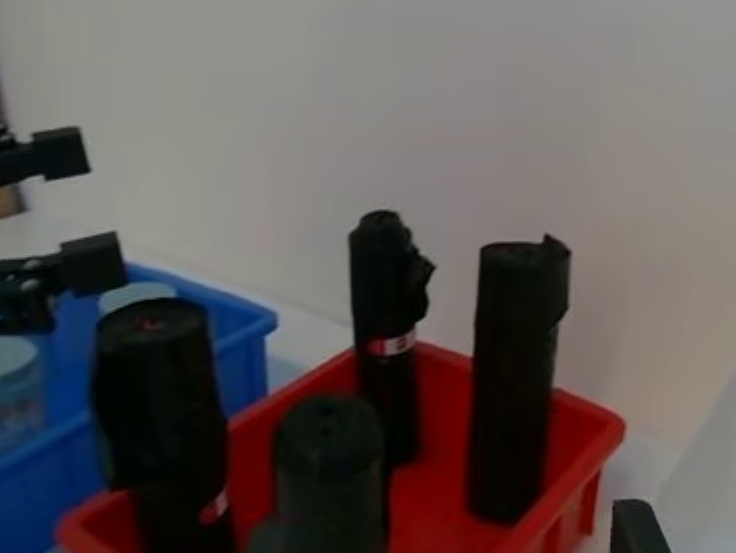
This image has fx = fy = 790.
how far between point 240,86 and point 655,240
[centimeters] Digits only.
36.3

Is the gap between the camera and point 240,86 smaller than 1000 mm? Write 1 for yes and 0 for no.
1

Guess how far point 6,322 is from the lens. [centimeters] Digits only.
25.4

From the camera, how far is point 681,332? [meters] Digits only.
0.494

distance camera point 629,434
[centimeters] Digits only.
53.9

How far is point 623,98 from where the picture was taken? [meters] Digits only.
0.467

